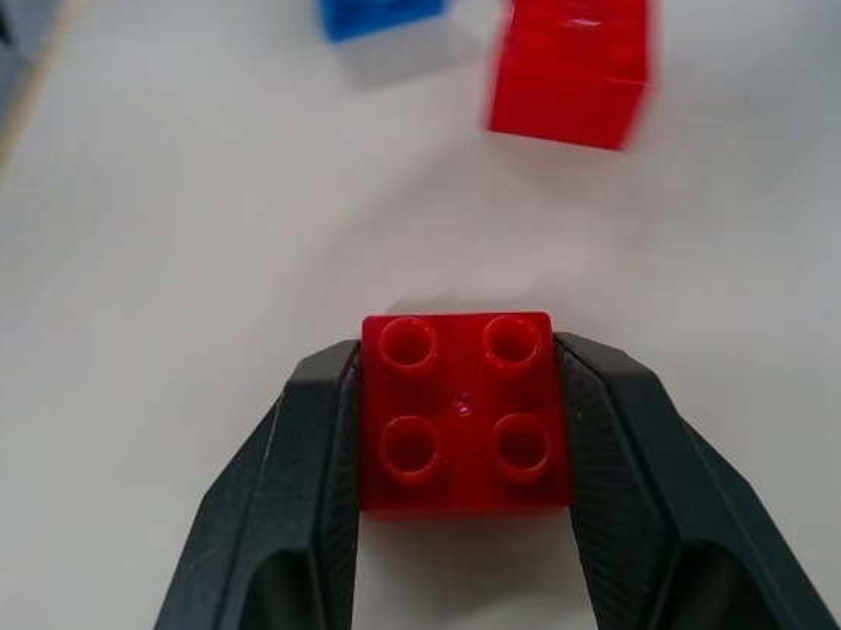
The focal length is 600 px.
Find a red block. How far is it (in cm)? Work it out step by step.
Position in the image: (461, 435)
Opposite edges: (461, 314), (465, 513)
Size in the image = √((465 − 461)² + (513 − 314)²) = 199 px
Physical size ≈ 3.1 cm
Depth = focal length × physical size / size in the image = 600 × 3.1 / 199 = 9.3 cm
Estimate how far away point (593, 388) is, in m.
0.076
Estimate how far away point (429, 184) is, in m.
0.129
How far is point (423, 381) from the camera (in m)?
0.091
